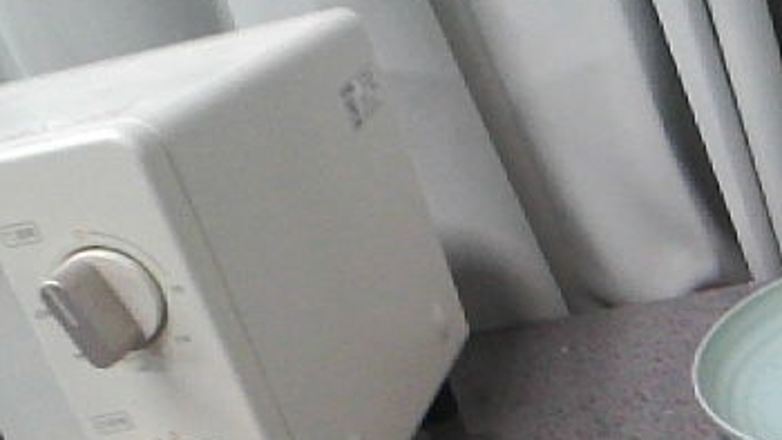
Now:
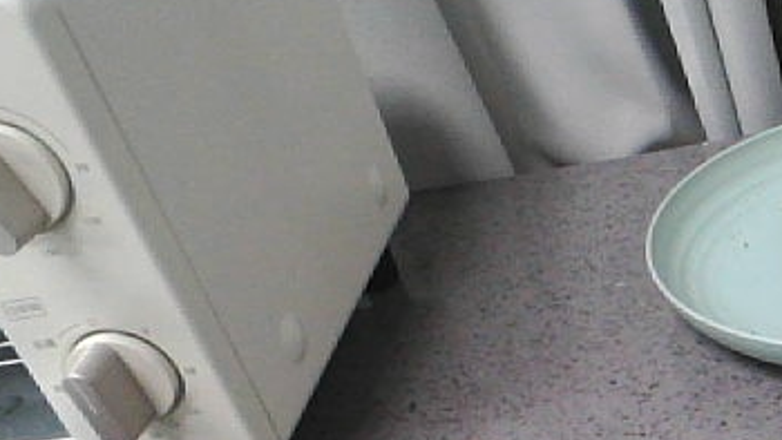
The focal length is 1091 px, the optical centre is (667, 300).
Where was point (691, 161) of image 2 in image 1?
[737, 298]
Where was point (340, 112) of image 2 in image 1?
[409, 252]
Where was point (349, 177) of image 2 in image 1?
[415, 311]
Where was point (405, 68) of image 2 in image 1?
[469, 217]
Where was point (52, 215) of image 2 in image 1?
[146, 334]
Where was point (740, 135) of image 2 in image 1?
out of view
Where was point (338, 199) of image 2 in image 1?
[404, 331]
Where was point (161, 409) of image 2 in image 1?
out of view
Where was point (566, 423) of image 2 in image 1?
out of view
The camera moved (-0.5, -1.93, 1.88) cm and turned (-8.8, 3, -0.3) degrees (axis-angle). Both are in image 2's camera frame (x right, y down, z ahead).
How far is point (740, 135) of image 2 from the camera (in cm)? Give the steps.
In image 1: out of view, so can't triangulate
Estimated depth: about 61.1 cm
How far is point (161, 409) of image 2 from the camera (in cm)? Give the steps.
In image 1: out of view, so can't triangulate
Estimated depth: about 36.4 cm
